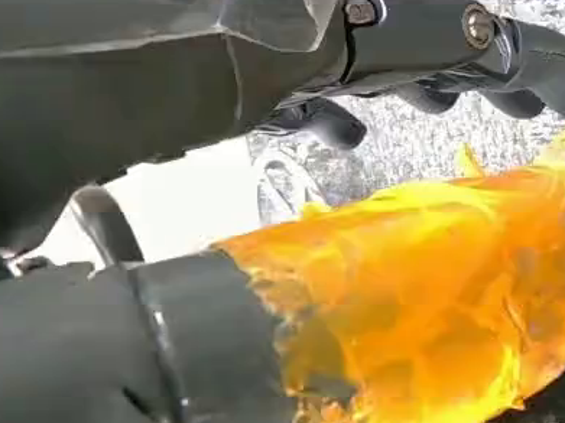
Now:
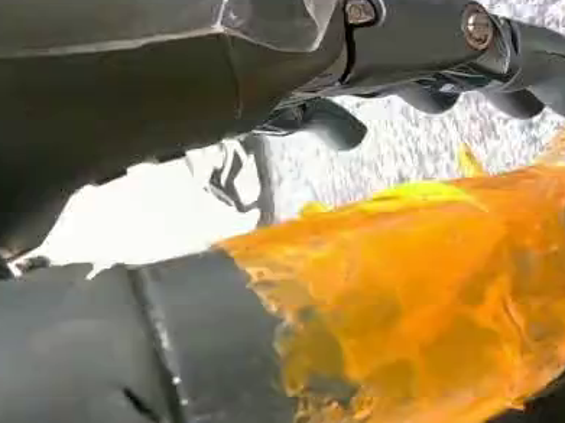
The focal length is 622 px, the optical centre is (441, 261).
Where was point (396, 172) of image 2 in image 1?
hidden
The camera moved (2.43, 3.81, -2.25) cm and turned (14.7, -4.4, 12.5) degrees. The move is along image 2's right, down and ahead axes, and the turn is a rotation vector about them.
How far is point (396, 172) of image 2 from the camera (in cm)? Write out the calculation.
In image 1: hidden, so can't triangulate
Depth ≈ 85.2 cm
